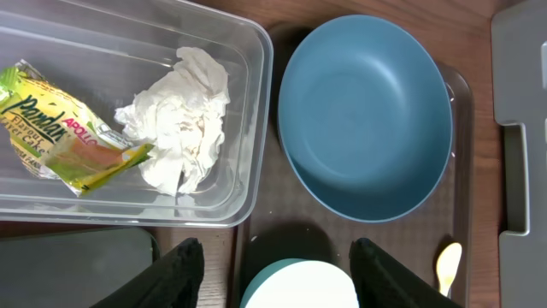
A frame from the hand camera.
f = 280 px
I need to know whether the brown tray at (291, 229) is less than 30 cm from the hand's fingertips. Yes.
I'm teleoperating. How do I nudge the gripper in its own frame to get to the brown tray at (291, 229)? Right by 1.7 cm; down by 12.4 cm; forward by 15.3 cm.
